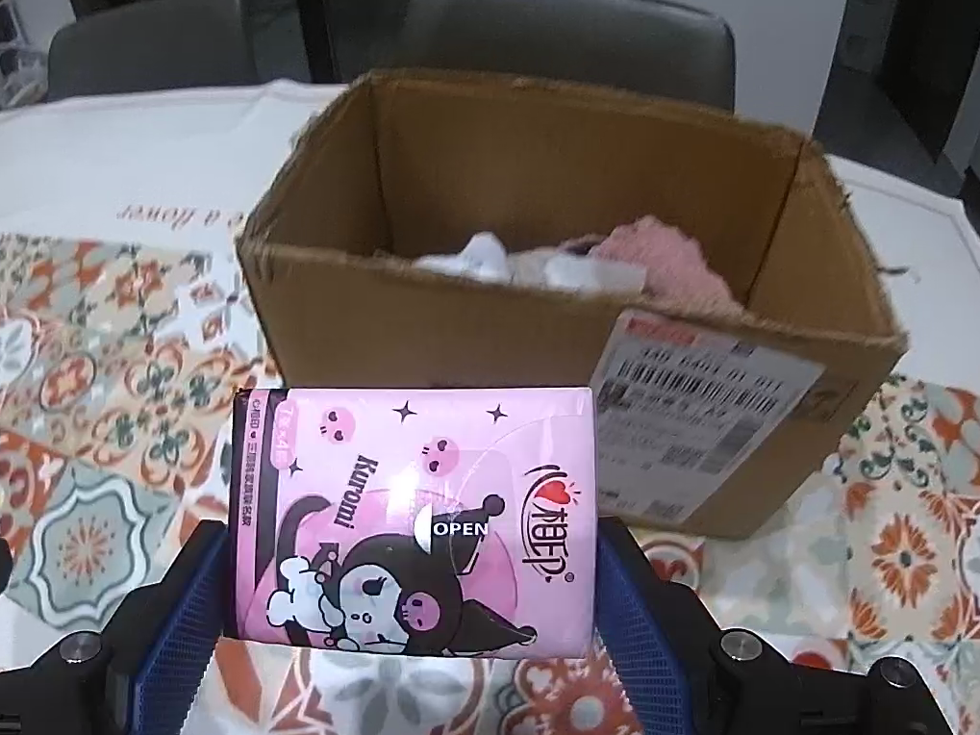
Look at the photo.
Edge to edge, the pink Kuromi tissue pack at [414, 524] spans 48mm.
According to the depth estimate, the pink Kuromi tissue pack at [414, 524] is 101mm from the camera.
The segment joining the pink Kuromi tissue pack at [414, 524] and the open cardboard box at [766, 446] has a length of 164mm.
